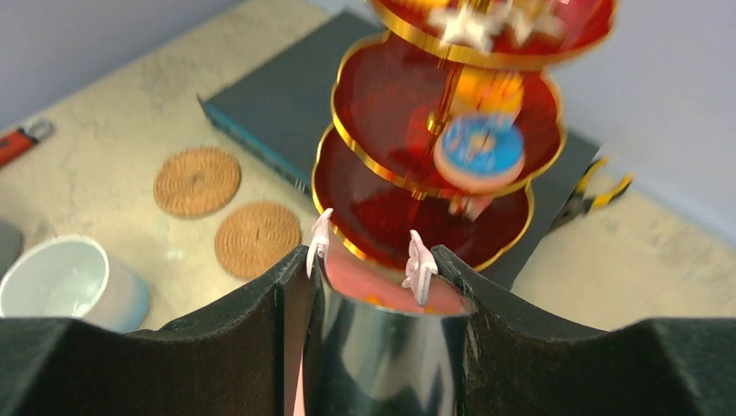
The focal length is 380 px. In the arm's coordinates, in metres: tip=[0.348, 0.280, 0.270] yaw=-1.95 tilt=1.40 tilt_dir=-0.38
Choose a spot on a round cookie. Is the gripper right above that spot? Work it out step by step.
Round cookie: pixel (259, 233)
Going straight down, the gripper lands at: (366, 355)
Offset right in the image ≈ -0.127 m
Offset up in the image ≈ 0.136 m
Image right, in the arm's axes = (cos(yaw), sin(yaw)) = (cos(-1.95), sin(-1.95)) = (-0.370, -0.929)
Image up, in the arm's axes = (-sin(yaw), cos(yaw)) = (0.929, -0.370)
Move = offset right × image right + offset up × image up = -0.127 × (-0.370, -0.929) + 0.136 × (0.929, -0.370) = (0.173, 0.068) m
New position = tip + move = (0.348, 0.280) + (0.173, 0.068) = (0.521, 0.348) m
Length of the move = √(0.173² + 0.068²) = 0.186 m
Lined up (within 0.02 m)? 0.186 ≥ 0.02, so no
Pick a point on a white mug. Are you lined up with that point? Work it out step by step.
White mug: pixel (65, 281)
Going straight down, the gripper lands at: (366, 355)
Offset right in the image ≈ -0.290 m
Offset up in the image ≈ 0.057 m
Image right, in the arm's axes = (cos(yaw), sin(yaw)) = (cos(-1.95), sin(-1.95)) = (-0.370, -0.929)
Image up, in the arm's axes = (-sin(yaw), cos(yaw)) = (0.929, -0.370)
Move = offset right × image right + offset up × image up = -0.290 × (-0.370, -0.929) + 0.057 × (0.929, -0.370) = (0.160, 0.248) m
New position = tip + move = (0.348, 0.280) + (0.160, 0.248) = (0.508, 0.528) m
Length of the move = √(0.160² + 0.248²) = 0.295 m
Lined up (within 0.02 m)? 0.295 ≥ 0.02, so no
